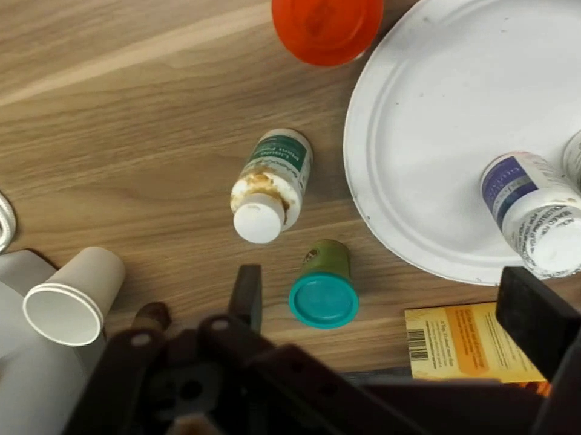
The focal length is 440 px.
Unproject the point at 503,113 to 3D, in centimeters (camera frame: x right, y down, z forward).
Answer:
(13.7, -6.7, 28.5)

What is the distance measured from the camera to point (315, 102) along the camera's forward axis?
30.0 cm

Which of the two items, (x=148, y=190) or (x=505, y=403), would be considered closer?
(x=505, y=403)

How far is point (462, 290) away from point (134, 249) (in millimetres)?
282

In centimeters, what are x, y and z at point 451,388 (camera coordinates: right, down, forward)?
(3.4, 3.7, 9.4)

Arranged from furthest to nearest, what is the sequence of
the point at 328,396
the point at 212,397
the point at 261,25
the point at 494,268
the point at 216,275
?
the point at 216,275 → the point at 494,268 → the point at 261,25 → the point at 212,397 → the point at 328,396

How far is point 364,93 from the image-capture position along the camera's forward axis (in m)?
0.275

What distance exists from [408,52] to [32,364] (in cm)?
35.9

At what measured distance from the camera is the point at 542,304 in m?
0.130

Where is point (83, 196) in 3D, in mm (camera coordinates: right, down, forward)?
(-171, -17, 369)

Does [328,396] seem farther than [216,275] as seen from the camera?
No

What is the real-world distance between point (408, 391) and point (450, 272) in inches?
10.04

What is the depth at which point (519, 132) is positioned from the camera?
11.39 inches

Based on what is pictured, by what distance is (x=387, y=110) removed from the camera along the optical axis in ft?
0.945

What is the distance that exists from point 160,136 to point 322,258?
15.0 cm

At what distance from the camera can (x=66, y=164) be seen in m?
0.355

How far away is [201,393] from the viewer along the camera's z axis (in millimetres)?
115

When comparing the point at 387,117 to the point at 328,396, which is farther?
the point at 387,117

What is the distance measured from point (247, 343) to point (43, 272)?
36.5cm

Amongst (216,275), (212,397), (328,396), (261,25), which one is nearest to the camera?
(328,396)

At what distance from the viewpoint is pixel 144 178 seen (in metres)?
0.351

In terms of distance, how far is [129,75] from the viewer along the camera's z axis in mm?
310

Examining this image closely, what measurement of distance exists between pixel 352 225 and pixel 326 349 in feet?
0.474
